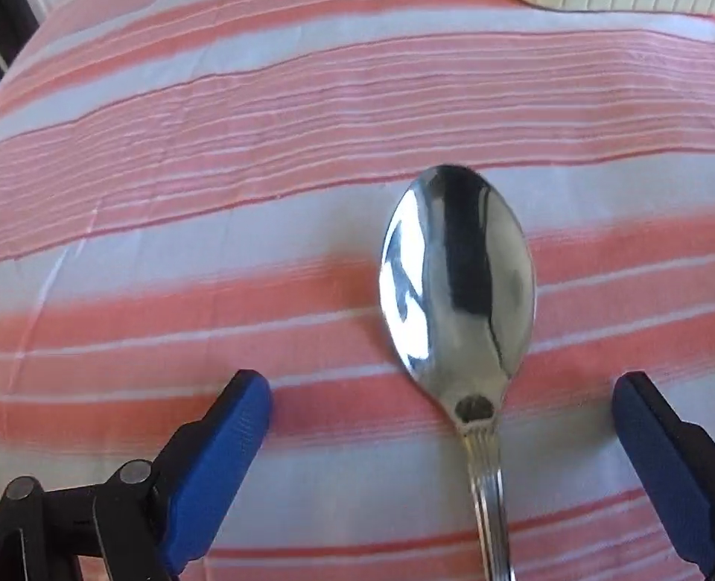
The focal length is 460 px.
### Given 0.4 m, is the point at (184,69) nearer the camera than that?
yes

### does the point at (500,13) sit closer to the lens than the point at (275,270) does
no

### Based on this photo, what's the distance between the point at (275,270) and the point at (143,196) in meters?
0.069

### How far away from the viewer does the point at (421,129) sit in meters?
0.156

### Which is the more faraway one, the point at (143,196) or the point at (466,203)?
point at (143,196)

